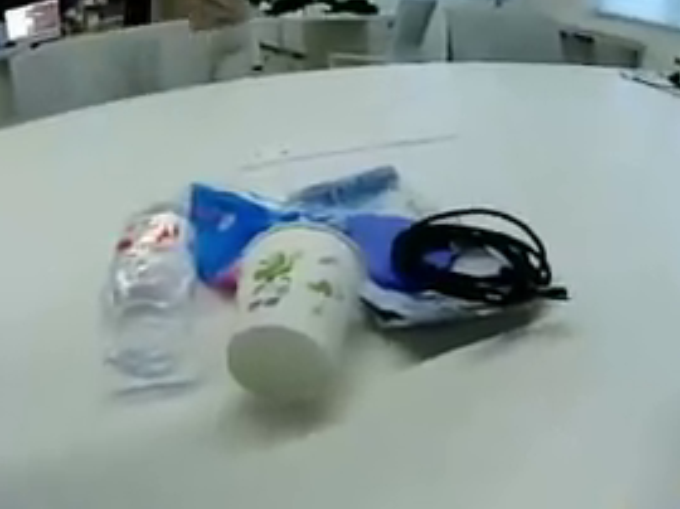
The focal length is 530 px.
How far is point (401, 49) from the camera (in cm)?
263.0
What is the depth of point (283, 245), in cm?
28.3
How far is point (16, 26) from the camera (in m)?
2.57
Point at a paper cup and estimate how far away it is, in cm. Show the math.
Pixel: (300, 273)
Edge pixels: (276, 402), (311, 224)
Apparent size = sqrt((311 - 276)^2 + (402 - 224)^2) = 181 px
Physical size: about 9.9 cm
Distance = focal length * physical size / apparent size = 530 * 9.9 / 181 = 29.0 cm
